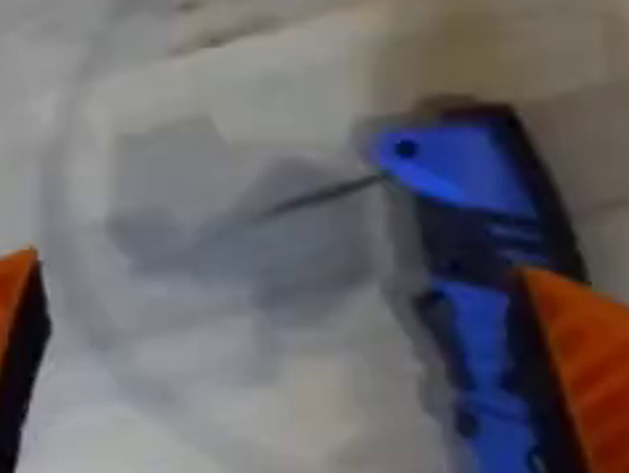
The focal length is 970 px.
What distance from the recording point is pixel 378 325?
1.117 ft

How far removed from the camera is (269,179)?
330 millimetres

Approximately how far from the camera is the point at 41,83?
1.053ft

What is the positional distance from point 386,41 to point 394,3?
12mm

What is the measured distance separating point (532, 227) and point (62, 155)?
0.155 metres

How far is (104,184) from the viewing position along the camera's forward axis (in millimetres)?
327

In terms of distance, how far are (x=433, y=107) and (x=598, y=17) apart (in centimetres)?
6.1

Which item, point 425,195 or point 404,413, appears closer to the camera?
point 425,195

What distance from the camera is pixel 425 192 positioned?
0.305 meters

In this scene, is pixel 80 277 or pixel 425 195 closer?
pixel 425 195

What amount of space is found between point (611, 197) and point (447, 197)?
0.228ft

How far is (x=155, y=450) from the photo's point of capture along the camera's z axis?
1.129ft

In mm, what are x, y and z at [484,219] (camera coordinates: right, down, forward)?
(52, -5, 301)

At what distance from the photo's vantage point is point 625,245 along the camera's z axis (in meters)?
0.340

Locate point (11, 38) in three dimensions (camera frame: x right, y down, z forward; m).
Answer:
(-0.100, -0.066, 0.318)

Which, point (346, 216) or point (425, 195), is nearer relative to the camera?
point (425, 195)

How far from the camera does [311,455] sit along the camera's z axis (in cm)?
34.8

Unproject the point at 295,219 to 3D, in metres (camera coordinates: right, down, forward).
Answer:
(-0.007, -0.006, 0.333)

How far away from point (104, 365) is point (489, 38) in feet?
0.566

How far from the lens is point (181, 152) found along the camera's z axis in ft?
1.073

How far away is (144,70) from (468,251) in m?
0.121
